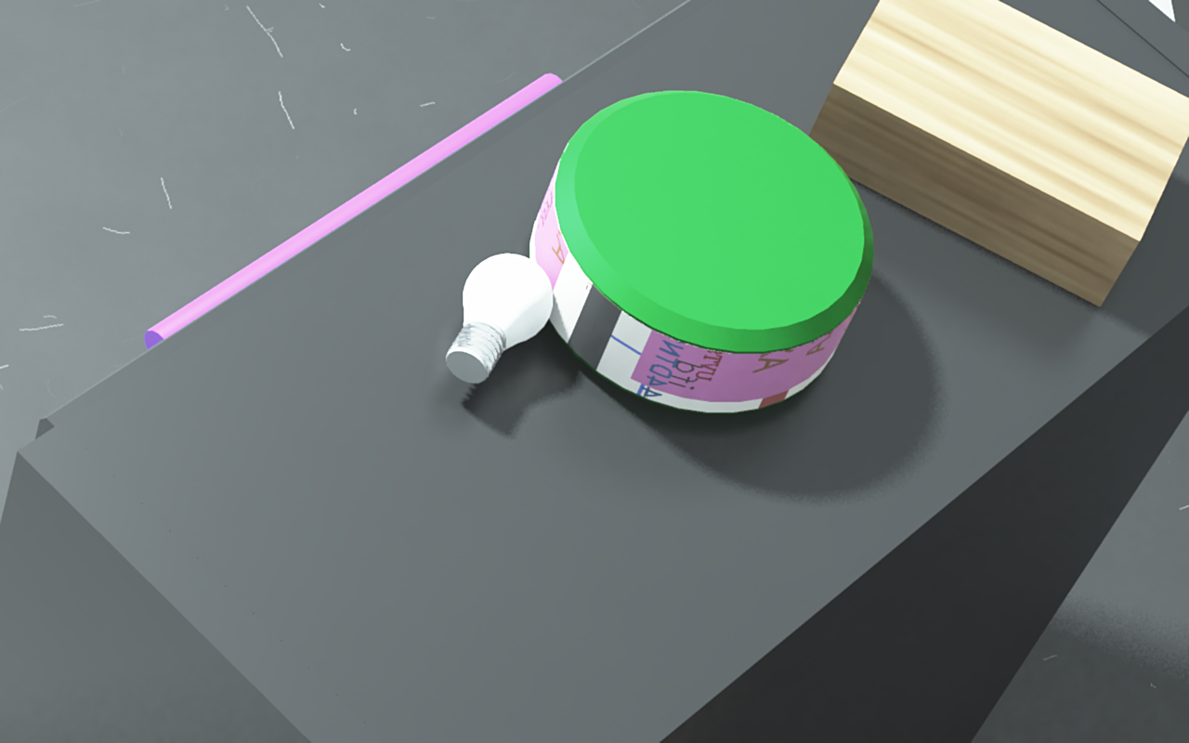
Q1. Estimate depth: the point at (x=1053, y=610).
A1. 1.218 m

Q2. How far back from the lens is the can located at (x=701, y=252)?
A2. 0.922 m

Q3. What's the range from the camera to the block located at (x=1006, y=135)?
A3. 0.983 m

